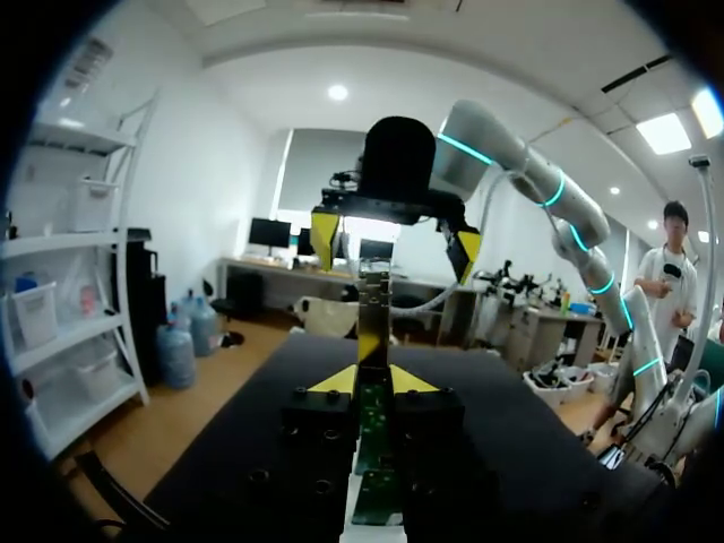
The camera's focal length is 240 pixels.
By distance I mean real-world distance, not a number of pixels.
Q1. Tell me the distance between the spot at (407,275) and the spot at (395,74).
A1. 2.16 meters

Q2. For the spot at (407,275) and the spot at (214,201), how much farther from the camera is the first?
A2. 0.79 meters

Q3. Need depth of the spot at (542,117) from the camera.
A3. 1.46 meters

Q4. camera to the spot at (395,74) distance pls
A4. 1.51 meters

